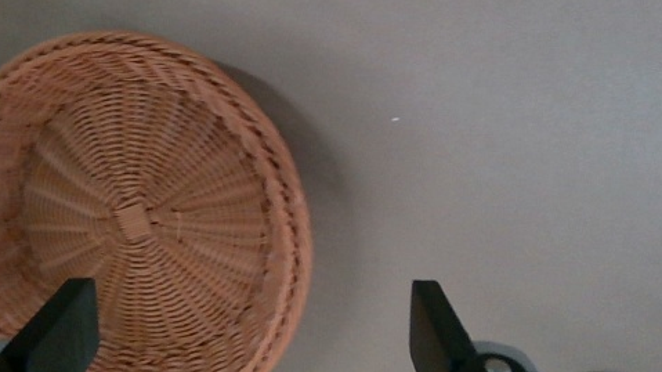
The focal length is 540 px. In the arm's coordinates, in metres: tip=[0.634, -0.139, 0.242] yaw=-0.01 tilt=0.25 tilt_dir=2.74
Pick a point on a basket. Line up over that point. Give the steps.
Basket: at (129, 219)
Spot straight below the gripper: (353, 162)
Error right in the picture ≈ -0.176 m
Error up in the picture ≈ -0.047 m
Picture right, in the arm's axes = (cos(yaw), sin(yaw)) = (cos(-0.01), sin(-0.01)) = (1.000, -0.010)
Picture up, in the arm's axes = (-sin(yaw), cos(yaw)) = (0.010, 1.000)
Move = error right * picture right + error up * picture up = -0.176 * (1.000, -0.010) + (-0.047) * (0.010, 1.000) = (-0.176, -0.045) m
New position = tip + move = (0.634, -0.139) + (-0.176, -0.045) = (0.458, -0.184) m
Distance to move = sqrt((-0.176)^2 + (-0.045)^2) = 0.182 m
Lined up before the move (within 0.02 m)? 0.182 >= 0.02, so no
